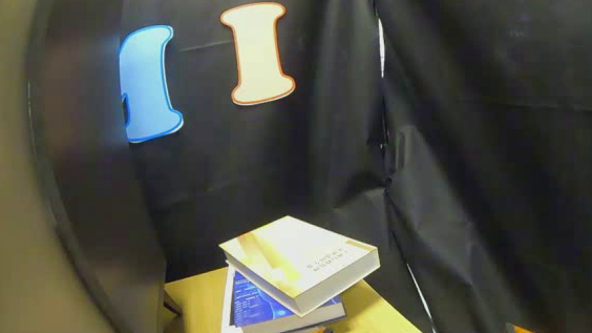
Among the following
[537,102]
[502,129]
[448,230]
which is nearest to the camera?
[537,102]

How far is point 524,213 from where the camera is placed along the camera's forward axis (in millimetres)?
493

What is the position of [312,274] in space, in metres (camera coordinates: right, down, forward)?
(0.017, 0.180, 0.480)

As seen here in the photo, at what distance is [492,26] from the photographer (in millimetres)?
464

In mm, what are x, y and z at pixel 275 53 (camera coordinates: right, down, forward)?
(-70, -319, 813)

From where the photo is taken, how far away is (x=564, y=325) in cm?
40.9

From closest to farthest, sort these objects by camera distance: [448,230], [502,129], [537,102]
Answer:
[537,102] < [502,129] < [448,230]

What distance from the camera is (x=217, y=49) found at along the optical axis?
29.73 inches

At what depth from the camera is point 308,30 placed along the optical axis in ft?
2.759

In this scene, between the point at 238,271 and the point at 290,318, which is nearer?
the point at 290,318

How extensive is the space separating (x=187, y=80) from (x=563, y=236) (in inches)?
33.11

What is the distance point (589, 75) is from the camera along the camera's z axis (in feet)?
1.052

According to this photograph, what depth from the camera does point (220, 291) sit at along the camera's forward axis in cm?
65.7

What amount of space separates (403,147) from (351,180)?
169 mm

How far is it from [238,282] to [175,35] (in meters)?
0.616

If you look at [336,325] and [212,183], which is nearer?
[336,325]

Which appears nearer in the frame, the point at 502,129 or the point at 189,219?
the point at 502,129

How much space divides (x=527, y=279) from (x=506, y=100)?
0.400 metres

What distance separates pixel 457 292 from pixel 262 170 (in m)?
0.584

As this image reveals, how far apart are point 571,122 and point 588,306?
1.217 ft

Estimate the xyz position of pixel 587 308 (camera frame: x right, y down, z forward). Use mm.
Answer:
(477, 280, 365)

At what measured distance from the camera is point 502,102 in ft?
1.609

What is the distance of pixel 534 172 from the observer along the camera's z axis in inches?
17.85
